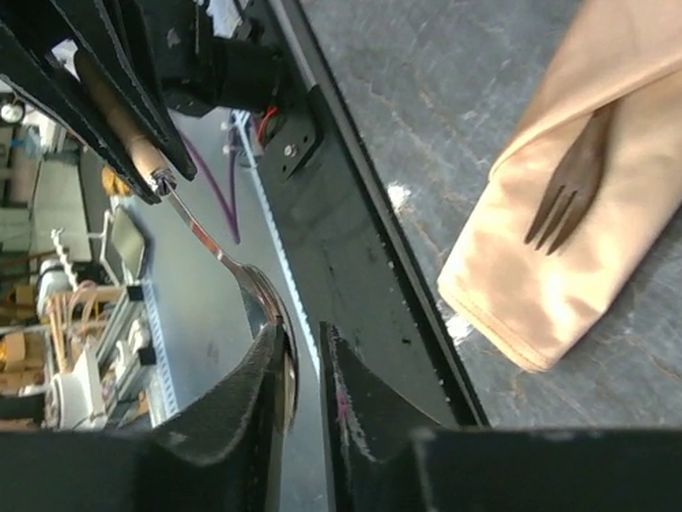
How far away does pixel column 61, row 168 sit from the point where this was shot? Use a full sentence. In this image, the depth of pixel column 61, row 168 is roughly 488.0 cm.
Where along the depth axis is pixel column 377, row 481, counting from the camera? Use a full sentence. The z-distance from the camera to pixel column 377, row 481 is 4.5 cm.
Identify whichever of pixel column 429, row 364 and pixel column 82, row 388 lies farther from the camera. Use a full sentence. Of pixel column 429, row 364 and pixel column 82, row 388, the more distant from the viewpoint is pixel column 82, row 388.
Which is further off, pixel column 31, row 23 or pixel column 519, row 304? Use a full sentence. Between pixel column 31, row 23 and pixel column 519, row 304, the object deeper in the scene is pixel column 519, row 304.
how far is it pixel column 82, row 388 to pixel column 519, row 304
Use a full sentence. The estimated distance from pixel column 519, row 304 to pixel column 82, row 388 is 91.0 cm.
